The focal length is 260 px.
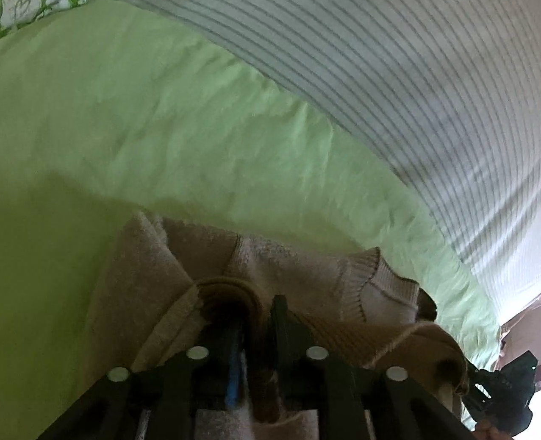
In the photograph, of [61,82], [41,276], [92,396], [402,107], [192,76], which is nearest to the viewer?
[92,396]

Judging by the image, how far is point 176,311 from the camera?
0.088 meters

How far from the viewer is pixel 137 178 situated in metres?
0.122

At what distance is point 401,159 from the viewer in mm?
236

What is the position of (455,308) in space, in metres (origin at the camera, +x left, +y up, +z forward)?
(-0.312, -0.140, 0.340)

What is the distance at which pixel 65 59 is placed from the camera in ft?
0.345

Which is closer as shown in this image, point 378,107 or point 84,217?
point 84,217

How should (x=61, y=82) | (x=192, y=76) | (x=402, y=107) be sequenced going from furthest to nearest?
1. (x=402, y=107)
2. (x=192, y=76)
3. (x=61, y=82)

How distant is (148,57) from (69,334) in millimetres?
171

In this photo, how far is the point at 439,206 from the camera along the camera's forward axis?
269mm

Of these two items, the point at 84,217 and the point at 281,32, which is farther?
the point at 281,32

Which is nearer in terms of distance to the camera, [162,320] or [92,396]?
[92,396]

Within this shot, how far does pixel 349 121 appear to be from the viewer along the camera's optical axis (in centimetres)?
22.0

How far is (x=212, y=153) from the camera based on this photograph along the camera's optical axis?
0.501ft

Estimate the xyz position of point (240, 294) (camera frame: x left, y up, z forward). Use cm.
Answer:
(1.1, -2.8, 9.7)

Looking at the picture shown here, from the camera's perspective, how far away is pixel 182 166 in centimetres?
13.9

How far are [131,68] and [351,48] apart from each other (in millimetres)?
158

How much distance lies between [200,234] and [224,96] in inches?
4.04

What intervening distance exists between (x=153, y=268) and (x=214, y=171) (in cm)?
7.5

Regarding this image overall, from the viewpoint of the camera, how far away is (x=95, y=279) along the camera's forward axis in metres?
0.098

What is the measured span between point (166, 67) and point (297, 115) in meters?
0.109

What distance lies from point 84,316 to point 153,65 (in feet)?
0.508

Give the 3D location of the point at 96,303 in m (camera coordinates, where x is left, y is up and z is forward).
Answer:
(0.069, -0.033, 0.084)
